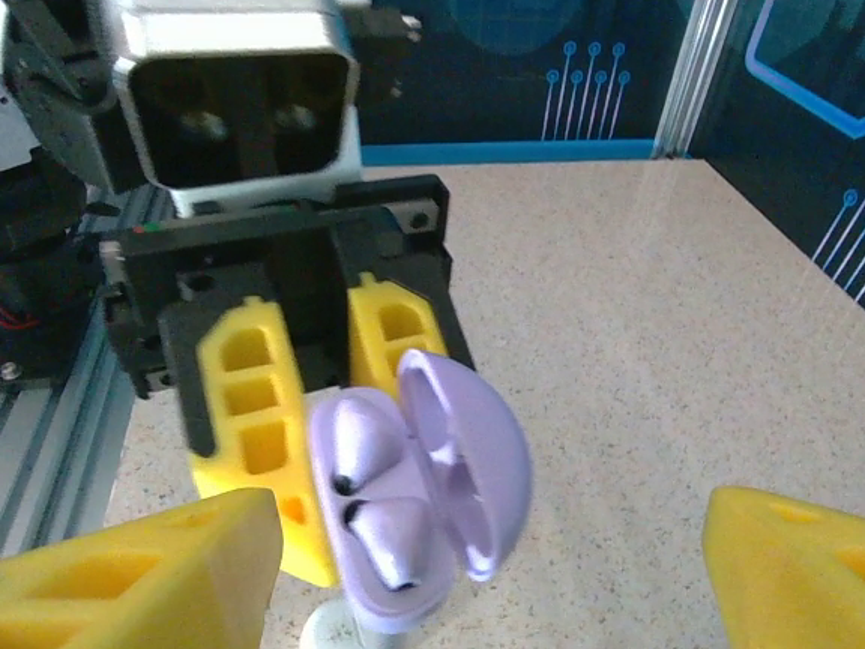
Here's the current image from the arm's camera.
[request] Is the straight-line separation between the pale glossy earbud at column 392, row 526 and the gripper's fingertips more than 2 inches? Format: JSON
[reply] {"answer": false}
[request] Is the lid within a 0.4 inches straight-line reach from the fingertips of the gripper? Format: JSON
[reply] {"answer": false}
